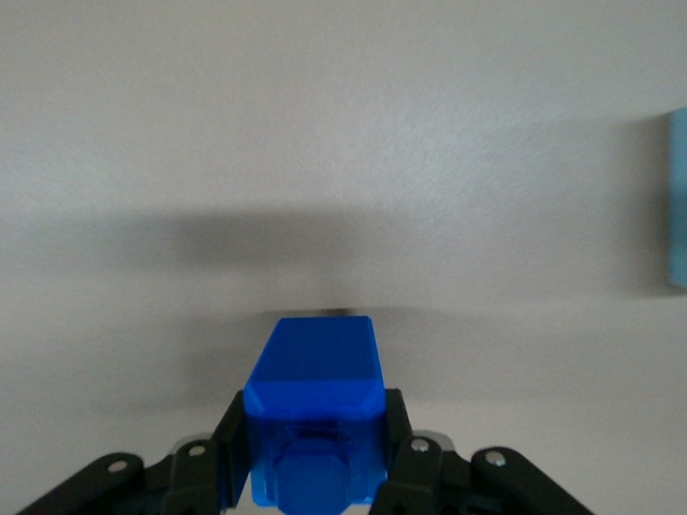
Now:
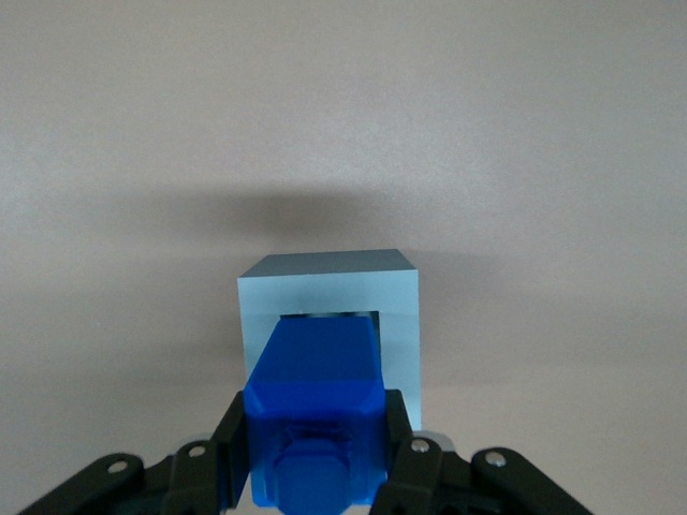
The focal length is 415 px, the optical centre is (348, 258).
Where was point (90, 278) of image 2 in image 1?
[429, 160]
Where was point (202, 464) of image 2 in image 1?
on the gripper
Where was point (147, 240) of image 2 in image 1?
[508, 105]
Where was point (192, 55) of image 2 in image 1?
out of view
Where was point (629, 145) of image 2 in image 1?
out of view
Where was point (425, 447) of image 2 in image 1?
on the gripper
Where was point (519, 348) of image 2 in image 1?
out of view
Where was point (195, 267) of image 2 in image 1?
[571, 140]
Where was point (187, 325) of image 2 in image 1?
[554, 220]
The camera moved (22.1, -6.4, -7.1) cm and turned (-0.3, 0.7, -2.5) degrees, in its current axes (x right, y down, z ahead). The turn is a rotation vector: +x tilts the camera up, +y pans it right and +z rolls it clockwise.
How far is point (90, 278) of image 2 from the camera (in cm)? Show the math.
In image 1: (429, 160)
Lens distortion: small
Without the rotation = (429, 160) rotated by (0.3, -0.7, 2.5) degrees = (428, 161)
Parallax in x = 428 - 90 = 338 px
Pixels from centre = 428 - 348 = 80 px
Depth = (focal length * move right - pixels from centre * move ahead) / parallax = (415 * 22.1 - 80 * (-7.1)) / 338 = (9171.5 - (-568)) / 338 = 9739.5 / 338 = 28.8 cm
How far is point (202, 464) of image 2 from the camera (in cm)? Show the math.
In image 1: it moves with the camera, so can't triangulate
Estimated depth ~ 10.1 cm
